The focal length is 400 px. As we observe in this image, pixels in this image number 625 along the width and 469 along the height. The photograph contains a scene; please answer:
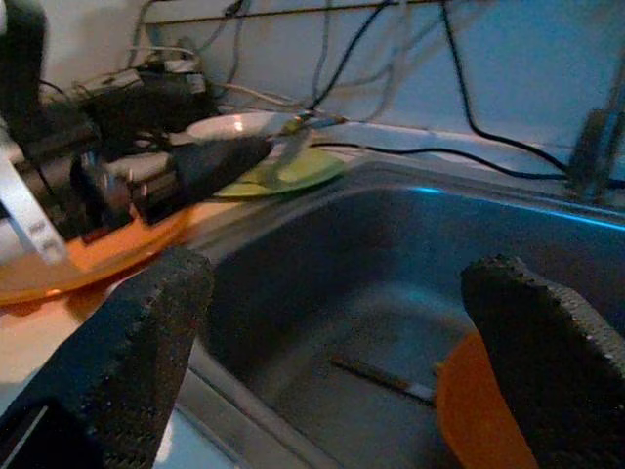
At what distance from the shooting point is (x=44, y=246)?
165 mm

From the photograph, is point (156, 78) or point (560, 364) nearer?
point (560, 364)

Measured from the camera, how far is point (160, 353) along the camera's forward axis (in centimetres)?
7.3

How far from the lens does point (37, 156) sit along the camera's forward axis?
170mm

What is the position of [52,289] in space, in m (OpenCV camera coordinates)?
(-0.191, 0.046, 0.288)

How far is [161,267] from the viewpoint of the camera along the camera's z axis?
0.274 feet

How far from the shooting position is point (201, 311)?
9.5cm

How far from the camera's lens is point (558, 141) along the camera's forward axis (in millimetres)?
458

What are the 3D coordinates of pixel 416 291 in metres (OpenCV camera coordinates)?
(0.142, 0.086, 0.523)

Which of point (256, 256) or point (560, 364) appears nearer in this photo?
point (560, 364)

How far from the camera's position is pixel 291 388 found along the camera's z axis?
0.429 meters

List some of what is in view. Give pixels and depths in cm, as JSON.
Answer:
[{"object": "dark utensil", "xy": [380, 376], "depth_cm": 43.9}]

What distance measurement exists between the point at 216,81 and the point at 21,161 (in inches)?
28.43

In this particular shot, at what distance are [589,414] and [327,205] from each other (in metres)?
0.402

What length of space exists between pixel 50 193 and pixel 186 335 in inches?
5.03

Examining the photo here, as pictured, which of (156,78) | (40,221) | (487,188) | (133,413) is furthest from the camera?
(156,78)

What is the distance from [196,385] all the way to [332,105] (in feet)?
1.714

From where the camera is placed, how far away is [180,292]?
81 millimetres
